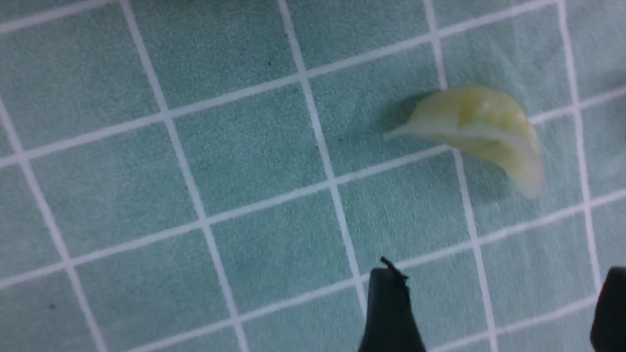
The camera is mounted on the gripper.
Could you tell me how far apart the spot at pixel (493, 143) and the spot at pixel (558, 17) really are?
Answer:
The spot at pixel (493, 143) and the spot at pixel (558, 17) are 5.5 centimeters apart.
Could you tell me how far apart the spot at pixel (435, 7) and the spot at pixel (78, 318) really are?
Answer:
The spot at pixel (435, 7) and the spot at pixel (78, 318) are 16.8 centimeters apart.
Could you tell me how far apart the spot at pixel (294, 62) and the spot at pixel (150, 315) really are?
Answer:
The spot at pixel (294, 62) and the spot at pixel (150, 315) are 10.5 centimeters apart.
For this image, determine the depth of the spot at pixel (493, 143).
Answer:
The spot at pixel (493, 143) sits 18.6 centimeters from the camera.
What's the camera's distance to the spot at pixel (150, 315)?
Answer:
Looking through the camera, the spot at pixel (150, 315) is about 18.4 centimeters away.
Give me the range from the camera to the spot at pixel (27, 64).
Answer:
From the lens, the spot at pixel (27, 64) is about 16.0 centimeters away.
